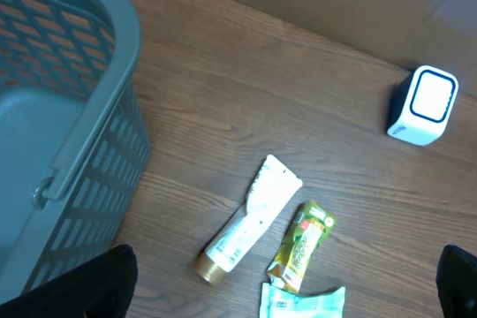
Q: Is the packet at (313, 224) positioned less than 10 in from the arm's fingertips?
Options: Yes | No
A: No
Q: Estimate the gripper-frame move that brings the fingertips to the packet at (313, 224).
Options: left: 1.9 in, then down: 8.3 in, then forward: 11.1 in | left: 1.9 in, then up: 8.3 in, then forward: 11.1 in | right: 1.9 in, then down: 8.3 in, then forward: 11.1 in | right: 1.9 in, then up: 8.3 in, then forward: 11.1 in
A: right: 1.9 in, then down: 8.3 in, then forward: 11.1 in
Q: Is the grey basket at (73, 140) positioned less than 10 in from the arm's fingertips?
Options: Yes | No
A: Yes
